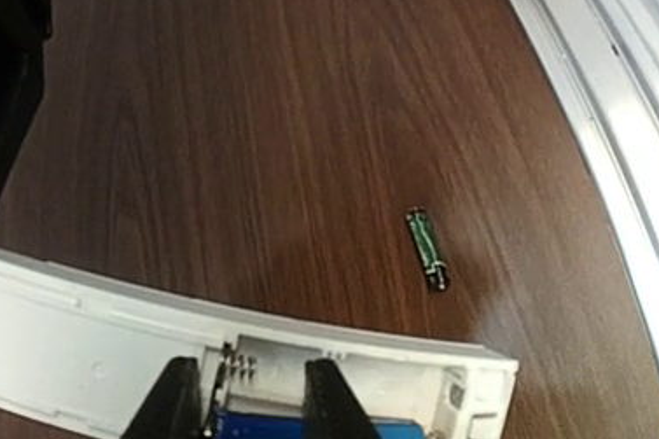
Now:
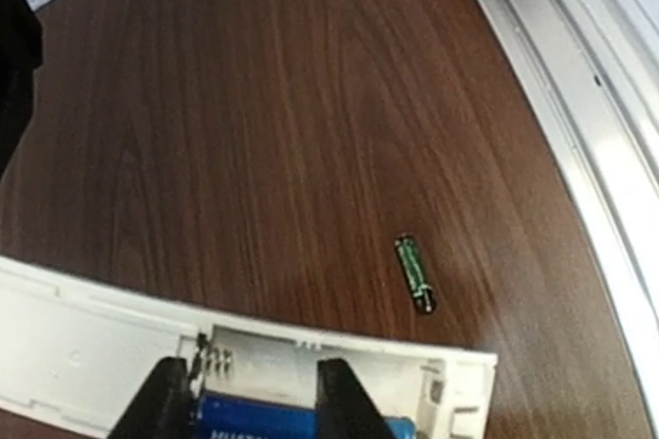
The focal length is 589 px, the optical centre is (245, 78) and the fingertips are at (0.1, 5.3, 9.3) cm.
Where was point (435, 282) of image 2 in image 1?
[449, 259]
